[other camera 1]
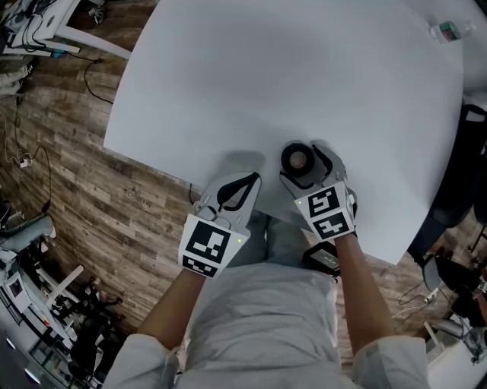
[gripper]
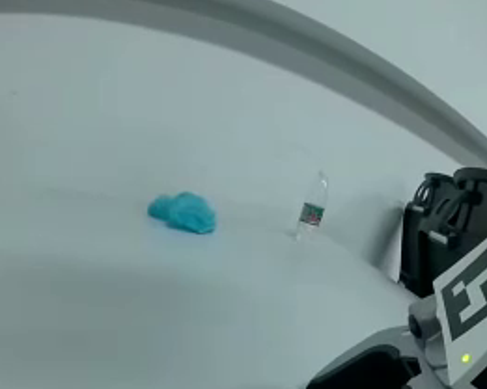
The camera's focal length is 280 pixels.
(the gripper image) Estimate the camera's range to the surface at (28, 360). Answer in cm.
17.9 centimeters
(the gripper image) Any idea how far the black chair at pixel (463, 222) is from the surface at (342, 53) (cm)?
81.0 centimeters
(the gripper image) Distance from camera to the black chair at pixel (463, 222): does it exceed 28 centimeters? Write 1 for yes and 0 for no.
1
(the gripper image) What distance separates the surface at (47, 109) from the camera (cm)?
91.8 centimeters
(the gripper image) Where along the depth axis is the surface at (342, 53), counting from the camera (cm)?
108.1 centimeters
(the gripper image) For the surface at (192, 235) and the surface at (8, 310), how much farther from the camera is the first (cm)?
42.9 centimeters
